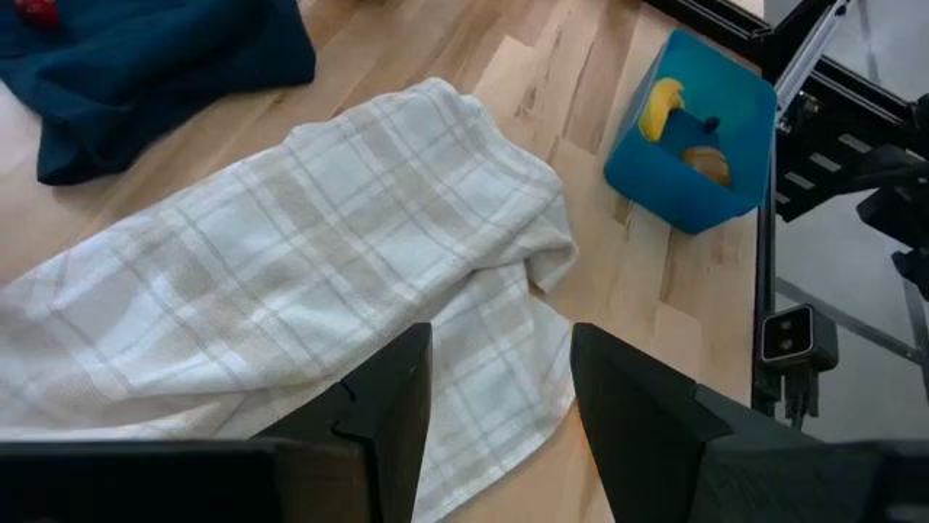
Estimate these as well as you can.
If an object at the centre and the navy cloth located at (118, 74) were listed from left to right, would the navy cloth located at (118, 74) be listed after or before the centre object? before
Which half of the photo should I crop off to keep the red cherry located at (47, 22), right or left? right
